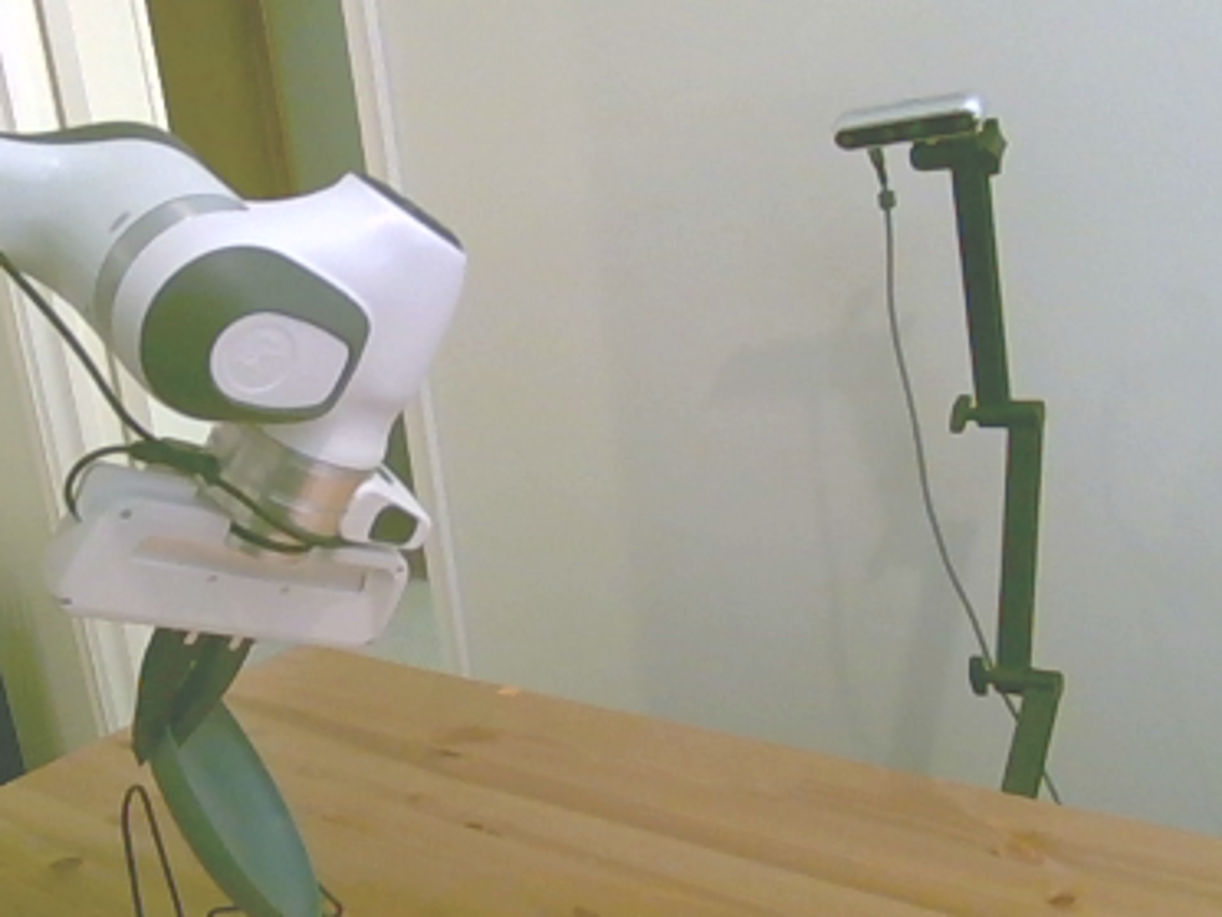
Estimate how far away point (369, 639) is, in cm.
75.5
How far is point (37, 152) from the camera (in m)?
0.60
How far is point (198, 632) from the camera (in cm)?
70.2
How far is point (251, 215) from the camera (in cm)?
57.2
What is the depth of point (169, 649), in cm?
70.1
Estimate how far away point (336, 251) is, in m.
0.59
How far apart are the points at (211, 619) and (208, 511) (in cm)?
6.9
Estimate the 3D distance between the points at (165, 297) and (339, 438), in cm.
12.8
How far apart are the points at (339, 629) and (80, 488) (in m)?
0.18
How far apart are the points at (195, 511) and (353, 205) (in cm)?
17.2
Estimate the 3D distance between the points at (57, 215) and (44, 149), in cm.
3.1
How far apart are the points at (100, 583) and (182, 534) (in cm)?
4.6
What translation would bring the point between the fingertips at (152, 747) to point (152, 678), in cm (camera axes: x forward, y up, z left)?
-2.3, 4.3, -0.6
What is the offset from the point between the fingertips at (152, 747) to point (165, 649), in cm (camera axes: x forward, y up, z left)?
-3.8, 6.1, -1.7
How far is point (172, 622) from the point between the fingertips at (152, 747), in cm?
9.3
